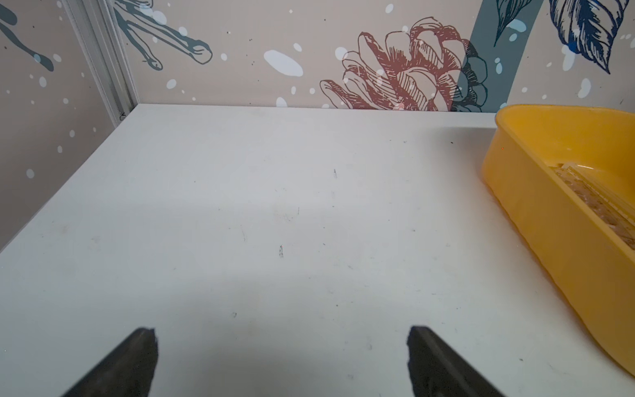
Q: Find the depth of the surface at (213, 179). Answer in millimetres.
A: 293
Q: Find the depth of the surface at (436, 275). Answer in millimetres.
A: 236
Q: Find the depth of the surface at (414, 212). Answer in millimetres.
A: 285
